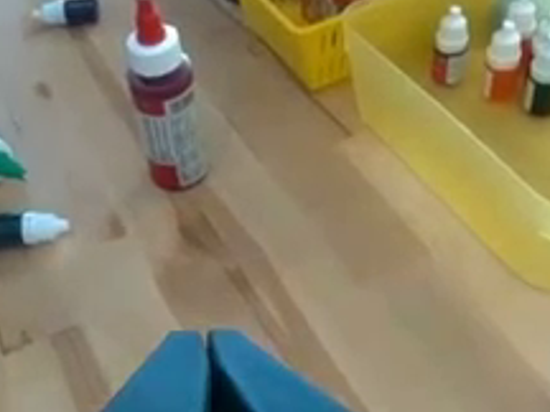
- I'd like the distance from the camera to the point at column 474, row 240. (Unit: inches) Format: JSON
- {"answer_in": 17.3}
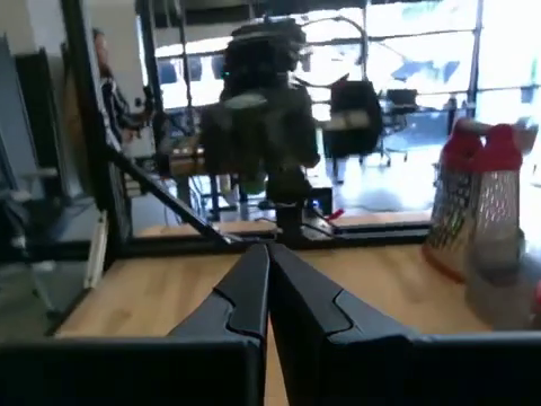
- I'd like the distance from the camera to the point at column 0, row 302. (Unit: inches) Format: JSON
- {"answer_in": 81.4}
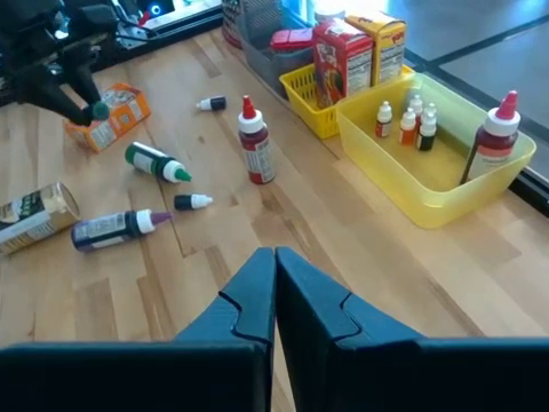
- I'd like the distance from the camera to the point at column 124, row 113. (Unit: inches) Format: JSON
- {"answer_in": 22.9}
